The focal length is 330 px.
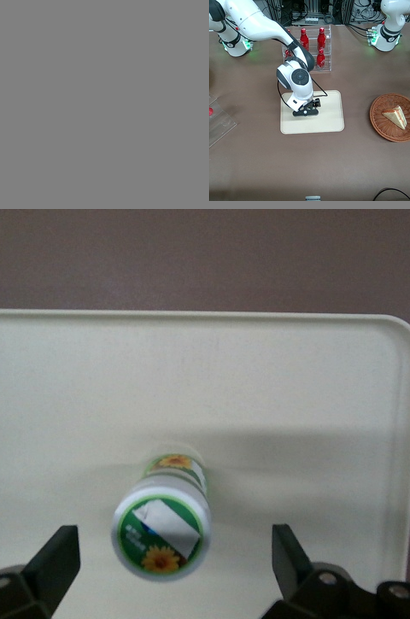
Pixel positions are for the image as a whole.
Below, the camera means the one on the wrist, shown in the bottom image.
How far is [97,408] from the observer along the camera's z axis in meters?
0.252

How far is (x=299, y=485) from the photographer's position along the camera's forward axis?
0.258 metres

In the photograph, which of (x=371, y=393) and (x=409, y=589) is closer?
(x=409, y=589)

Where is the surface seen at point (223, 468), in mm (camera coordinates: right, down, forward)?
(14, 43, 257)

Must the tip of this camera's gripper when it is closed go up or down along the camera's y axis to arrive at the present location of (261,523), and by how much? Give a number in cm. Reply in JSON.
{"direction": "down", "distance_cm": 3.4}

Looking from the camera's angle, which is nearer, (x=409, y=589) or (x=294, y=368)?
(x=409, y=589)

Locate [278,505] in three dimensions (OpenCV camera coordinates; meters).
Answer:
(0.058, 0.072, 0.260)

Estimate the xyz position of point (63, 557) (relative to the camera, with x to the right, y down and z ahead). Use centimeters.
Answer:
(-5.3, 5.4, 12.2)

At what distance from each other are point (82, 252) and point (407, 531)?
1.069ft

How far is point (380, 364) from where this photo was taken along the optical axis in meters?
0.248

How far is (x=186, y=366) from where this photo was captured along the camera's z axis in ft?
0.818

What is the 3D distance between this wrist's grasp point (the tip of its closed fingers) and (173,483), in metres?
0.028

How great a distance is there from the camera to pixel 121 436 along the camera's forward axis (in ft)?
0.835

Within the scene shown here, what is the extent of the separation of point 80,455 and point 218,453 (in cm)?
10.9

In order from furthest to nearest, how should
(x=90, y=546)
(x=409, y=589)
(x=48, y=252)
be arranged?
1. (x=90, y=546)
2. (x=48, y=252)
3. (x=409, y=589)

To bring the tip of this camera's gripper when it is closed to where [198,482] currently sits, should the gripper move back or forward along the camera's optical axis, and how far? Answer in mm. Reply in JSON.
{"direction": "forward", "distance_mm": 59}

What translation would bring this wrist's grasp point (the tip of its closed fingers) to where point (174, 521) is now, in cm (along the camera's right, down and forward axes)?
(-0.3, 0.2, 1.7)

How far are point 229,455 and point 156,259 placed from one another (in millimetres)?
158

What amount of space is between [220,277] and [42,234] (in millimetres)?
136

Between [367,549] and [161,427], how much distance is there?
0.626 ft

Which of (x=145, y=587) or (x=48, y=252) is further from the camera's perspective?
(x=145, y=587)

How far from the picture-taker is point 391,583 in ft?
0.307

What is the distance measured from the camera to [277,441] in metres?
0.255

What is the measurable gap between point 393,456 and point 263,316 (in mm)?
147

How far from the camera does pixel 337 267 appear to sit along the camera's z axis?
0.243 m

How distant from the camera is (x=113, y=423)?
254 millimetres

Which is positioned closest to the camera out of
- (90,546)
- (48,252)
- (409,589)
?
(409,589)
